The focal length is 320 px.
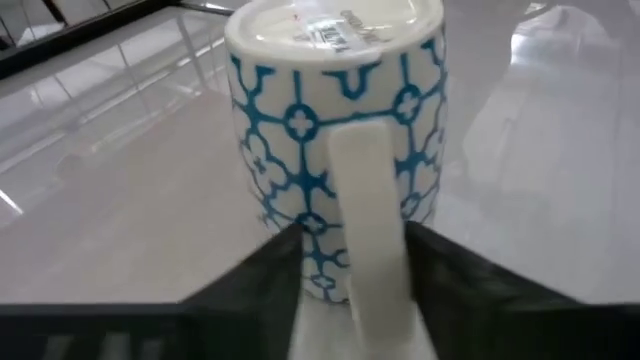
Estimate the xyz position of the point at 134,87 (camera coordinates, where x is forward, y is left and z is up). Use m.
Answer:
(0.308, 0.180, 0.092)

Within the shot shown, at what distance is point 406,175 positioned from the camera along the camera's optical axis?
0.103 meters

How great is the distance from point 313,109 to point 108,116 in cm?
26.6

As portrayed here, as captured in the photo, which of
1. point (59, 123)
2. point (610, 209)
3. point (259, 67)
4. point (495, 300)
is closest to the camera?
point (495, 300)

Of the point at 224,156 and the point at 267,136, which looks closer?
the point at 267,136

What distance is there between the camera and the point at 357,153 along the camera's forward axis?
0.085 meters

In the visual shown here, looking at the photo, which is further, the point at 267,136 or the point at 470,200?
the point at 470,200

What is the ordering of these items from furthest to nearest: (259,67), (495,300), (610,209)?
1. (610,209)
2. (259,67)
3. (495,300)

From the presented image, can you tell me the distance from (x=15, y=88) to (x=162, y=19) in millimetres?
189

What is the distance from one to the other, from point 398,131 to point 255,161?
45 millimetres

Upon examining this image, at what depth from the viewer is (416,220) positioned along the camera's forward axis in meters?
0.118

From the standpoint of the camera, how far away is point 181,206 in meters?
0.198

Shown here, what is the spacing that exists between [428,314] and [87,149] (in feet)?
0.885

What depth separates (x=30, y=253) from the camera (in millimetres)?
183

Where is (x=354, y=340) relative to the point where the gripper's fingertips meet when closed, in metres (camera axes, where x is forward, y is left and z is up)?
(0.027, -0.003, -0.048)

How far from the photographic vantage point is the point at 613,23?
1.028 feet

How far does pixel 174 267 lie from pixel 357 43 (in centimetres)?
14.5

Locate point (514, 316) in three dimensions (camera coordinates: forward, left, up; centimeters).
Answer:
(5.4, -3.2, -2.2)

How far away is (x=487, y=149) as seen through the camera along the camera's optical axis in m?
0.208

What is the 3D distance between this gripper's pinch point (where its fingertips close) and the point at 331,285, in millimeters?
34

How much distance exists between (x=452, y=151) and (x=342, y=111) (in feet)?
0.482

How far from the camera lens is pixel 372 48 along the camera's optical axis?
82 millimetres

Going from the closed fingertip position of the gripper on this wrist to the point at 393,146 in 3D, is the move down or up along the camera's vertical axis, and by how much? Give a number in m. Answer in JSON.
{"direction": "up", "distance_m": 0.030}

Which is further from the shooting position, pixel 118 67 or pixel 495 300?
pixel 118 67

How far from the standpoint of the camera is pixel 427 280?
87mm

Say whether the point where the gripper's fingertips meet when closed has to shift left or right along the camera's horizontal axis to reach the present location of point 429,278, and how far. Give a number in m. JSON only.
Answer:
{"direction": "right", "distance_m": 0.018}

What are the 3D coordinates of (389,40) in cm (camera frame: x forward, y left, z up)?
(8.5, -1.7, 3.7)
